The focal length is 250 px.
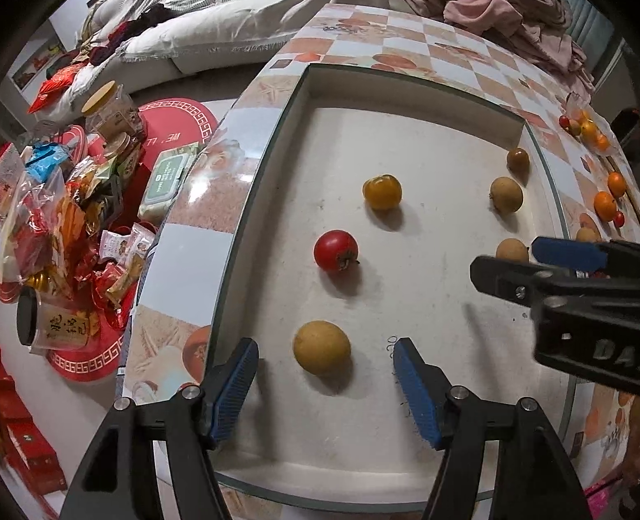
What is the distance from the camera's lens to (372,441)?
0.108 m

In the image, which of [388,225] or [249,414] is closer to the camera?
[249,414]

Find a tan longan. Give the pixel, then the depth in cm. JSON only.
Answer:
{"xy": [322, 347], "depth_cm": 10.4}

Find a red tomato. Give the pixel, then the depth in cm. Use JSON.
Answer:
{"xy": [336, 251], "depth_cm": 12.2}

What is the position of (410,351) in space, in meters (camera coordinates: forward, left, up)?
(0.099, -0.039, -0.039)

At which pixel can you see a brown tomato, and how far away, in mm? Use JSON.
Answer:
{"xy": [517, 160], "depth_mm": 156}

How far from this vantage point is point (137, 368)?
0.418 feet

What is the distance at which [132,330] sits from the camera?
137 millimetres

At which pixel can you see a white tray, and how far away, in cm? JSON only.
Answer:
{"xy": [426, 114], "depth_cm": 18.8}

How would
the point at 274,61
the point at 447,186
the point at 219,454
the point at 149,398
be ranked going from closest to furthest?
the point at 219,454 < the point at 149,398 < the point at 447,186 < the point at 274,61

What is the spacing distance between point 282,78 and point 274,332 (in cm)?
24.7

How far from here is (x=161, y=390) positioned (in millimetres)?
122

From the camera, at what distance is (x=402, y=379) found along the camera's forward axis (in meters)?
0.099

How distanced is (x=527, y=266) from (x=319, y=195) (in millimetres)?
125

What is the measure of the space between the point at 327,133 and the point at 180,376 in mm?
198

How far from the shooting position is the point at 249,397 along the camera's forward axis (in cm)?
12.0

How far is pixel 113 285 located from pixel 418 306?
0.409 meters

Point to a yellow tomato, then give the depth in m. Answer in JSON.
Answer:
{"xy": [381, 191], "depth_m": 0.136}

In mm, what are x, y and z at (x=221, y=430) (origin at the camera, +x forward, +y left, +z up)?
(63, 32, -54)

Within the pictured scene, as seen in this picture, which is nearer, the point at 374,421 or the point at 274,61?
the point at 374,421

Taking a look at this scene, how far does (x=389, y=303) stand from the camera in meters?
0.133

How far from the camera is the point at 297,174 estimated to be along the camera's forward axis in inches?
6.53
